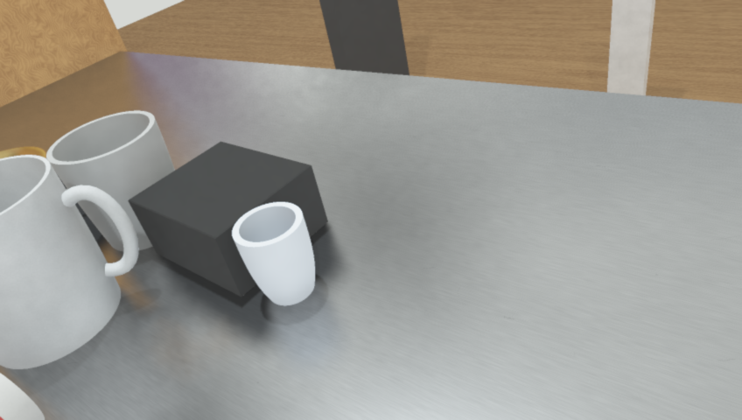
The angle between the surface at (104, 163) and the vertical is 2 deg.
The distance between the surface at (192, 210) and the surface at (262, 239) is 6 centimeters.
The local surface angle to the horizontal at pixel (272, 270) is 87 deg.
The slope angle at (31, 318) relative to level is 87 deg.
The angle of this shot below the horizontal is 35 deg.
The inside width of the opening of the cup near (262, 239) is 4 centimeters.
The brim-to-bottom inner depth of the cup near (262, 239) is 6 centimeters.
